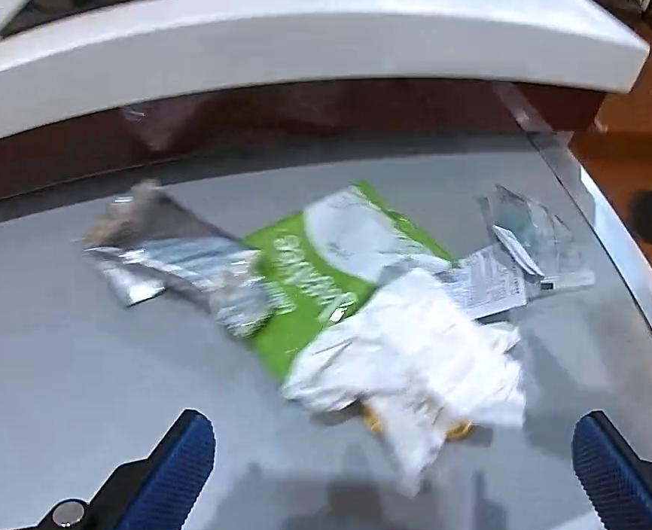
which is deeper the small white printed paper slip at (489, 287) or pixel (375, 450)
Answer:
small white printed paper slip at (489, 287)
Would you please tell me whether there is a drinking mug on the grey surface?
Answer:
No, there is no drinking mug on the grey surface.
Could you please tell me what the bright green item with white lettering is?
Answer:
It appears to be a flattened packet or wrapper.
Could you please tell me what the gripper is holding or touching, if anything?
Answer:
Nothing at all.
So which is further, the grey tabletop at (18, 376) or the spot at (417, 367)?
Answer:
grey tabletop
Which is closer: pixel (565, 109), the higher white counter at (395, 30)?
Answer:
higher white counter at (395, 30)
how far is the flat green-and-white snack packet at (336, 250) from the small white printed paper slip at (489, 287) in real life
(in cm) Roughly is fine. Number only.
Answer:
9
